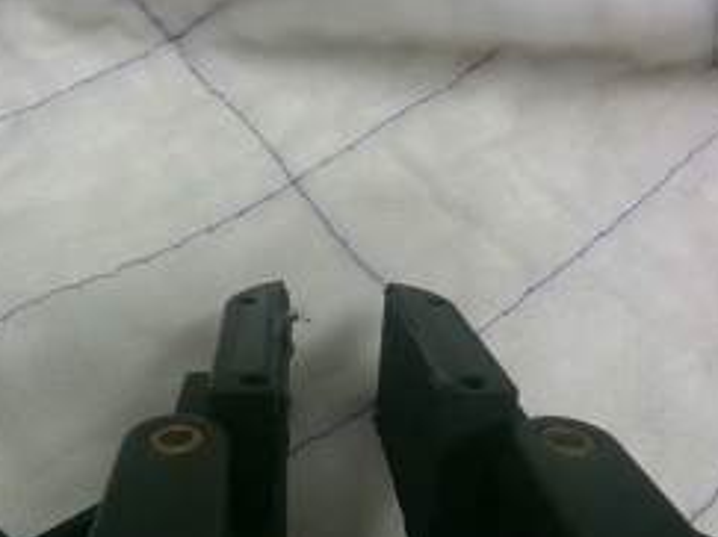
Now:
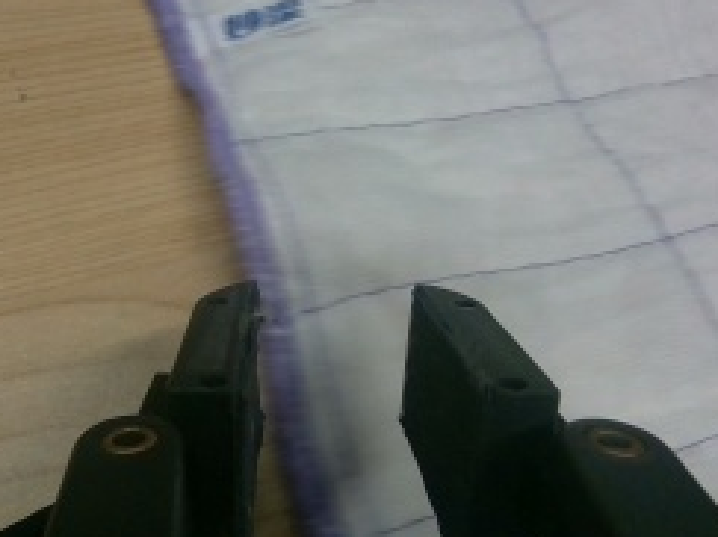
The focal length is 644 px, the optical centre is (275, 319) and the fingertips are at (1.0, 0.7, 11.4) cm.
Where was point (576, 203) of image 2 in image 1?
[184, 171]
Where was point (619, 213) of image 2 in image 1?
[237, 167]
